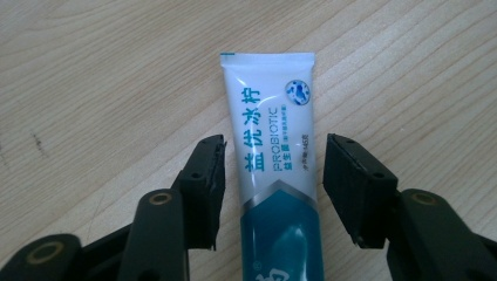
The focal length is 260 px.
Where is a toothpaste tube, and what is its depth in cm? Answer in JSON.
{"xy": [276, 176], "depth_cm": 10.6}
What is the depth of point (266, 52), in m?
0.134
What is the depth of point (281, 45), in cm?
13.4
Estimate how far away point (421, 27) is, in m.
0.128
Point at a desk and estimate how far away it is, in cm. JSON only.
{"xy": [88, 88], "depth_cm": 14.1}
